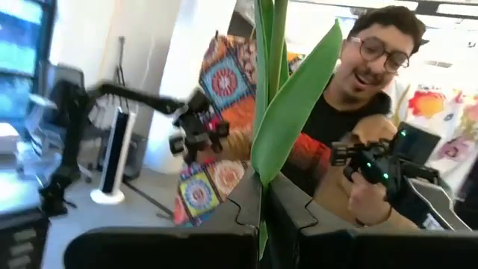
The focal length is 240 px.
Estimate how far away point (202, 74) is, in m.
1.95
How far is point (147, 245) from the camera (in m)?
0.03
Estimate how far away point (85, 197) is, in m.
2.43
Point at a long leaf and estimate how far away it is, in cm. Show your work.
Pixel: (287, 112)
Edges: (278, 91), (311, 109)
Apparent size = sqrt((311 - 278)**2 + (109 - 91)**2) = 38 px
Physical size ~ 1.4 cm
Depth = focal length * physical size / apparent size = 240 * 1.4 / 38 = 8.8 cm
